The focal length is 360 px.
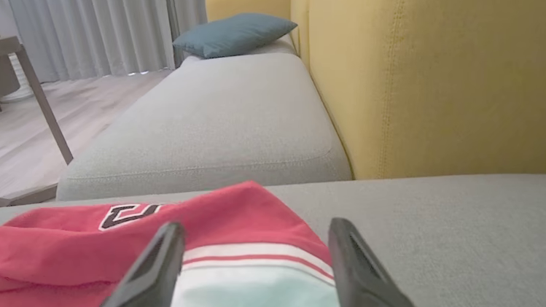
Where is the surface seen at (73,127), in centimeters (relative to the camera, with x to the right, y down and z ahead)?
(-122.9, -16.4, 216.9)

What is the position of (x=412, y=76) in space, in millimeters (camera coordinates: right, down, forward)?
(189, -102, 516)

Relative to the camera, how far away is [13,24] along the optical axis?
358.9 centimetres

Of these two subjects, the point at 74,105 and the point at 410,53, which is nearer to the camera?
the point at 410,53

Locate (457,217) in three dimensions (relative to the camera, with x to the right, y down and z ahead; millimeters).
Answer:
(182, 64, 359)

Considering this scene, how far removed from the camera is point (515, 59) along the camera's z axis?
1.626 feet

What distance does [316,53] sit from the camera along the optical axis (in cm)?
123.3

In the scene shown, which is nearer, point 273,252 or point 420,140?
point 273,252

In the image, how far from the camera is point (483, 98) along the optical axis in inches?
20.28

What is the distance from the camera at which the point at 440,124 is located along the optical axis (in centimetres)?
53.2

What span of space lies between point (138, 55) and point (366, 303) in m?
4.04

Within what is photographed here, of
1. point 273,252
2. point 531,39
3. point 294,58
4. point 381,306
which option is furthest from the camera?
point 294,58

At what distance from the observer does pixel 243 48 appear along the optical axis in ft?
5.55

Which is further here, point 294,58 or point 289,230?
point 294,58

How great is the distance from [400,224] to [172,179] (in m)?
0.41

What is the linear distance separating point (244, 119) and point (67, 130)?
180.5 centimetres

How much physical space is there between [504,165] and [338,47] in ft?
1.32

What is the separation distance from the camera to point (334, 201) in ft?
1.32

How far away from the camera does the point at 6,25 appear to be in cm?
345.4

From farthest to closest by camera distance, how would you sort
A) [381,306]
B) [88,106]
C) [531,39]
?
[88,106] > [531,39] > [381,306]

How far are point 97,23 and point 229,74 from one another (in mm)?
3092

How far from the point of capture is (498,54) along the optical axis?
0.49m

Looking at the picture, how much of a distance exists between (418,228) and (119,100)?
9.073 ft
